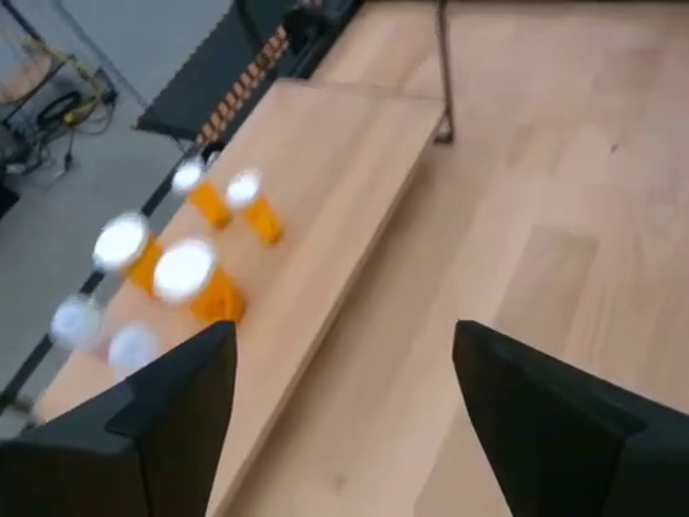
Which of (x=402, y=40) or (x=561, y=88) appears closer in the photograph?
(x=561, y=88)

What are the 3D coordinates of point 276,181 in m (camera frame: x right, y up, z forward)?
(-0.063, 0.070, 0.422)

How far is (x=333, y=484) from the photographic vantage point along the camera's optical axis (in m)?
0.319

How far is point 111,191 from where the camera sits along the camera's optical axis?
6.293 ft

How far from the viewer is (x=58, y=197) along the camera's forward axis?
79.27 inches

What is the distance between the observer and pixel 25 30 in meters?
2.433

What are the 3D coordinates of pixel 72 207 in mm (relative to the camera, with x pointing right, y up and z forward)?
(-1202, 226, 1944)

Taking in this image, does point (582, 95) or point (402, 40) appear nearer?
point (582, 95)

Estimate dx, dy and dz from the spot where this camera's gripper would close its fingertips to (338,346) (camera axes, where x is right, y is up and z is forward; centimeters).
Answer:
(-0.6, -5.0, 26.3)

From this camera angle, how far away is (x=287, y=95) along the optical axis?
1.576ft

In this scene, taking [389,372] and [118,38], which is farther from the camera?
[118,38]

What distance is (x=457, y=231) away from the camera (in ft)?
1.314

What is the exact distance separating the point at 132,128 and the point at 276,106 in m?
1.945

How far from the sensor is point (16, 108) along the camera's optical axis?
2.362 metres

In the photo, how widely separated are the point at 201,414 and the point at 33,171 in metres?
2.646

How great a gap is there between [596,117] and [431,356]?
261 mm

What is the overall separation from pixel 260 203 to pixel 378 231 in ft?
0.312

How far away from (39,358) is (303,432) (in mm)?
1626

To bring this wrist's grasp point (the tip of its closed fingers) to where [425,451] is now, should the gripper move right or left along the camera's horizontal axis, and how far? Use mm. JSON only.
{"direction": "right", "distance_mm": 54}

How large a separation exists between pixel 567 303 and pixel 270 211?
230mm

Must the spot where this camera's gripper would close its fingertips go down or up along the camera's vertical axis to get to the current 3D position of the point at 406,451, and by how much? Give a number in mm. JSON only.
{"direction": "down", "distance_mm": 112}

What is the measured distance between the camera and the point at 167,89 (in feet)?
7.165

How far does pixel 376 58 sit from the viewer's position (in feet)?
1.801

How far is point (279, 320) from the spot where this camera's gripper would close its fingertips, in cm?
24.3

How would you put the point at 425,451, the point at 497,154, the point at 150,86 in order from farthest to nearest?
the point at 150,86
the point at 497,154
the point at 425,451

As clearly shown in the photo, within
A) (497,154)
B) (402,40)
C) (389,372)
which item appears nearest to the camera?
(389,372)

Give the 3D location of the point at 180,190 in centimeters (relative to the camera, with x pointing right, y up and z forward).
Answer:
(-13.2, 5.5, 36.3)
